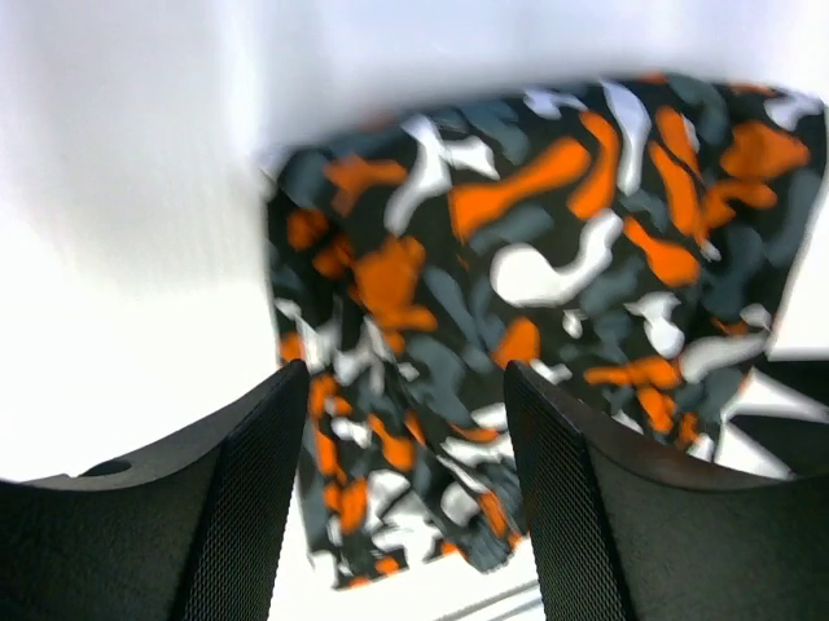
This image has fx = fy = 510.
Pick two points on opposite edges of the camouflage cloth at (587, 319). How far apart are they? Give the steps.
True size: about 25.3 cm
Edges: (284, 358), (781, 295)
Size in the image = sqrt((781 - 284)^2 + (358 - 295)^2) = 501 px
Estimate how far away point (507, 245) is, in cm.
20.7
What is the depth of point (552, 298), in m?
0.23
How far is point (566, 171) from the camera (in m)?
0.20
